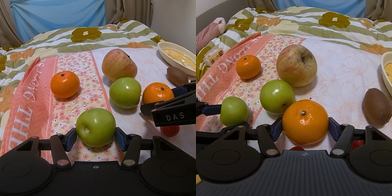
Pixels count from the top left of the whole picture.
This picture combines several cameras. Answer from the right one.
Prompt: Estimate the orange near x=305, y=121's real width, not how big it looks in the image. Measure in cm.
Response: Roughly 5.3 cm

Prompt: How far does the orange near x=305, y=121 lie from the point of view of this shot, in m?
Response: Roughly 0.114 m

